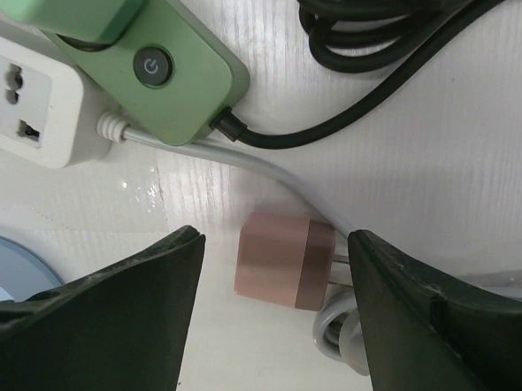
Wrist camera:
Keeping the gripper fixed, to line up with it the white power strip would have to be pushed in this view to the right.
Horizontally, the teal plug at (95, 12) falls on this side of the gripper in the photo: left
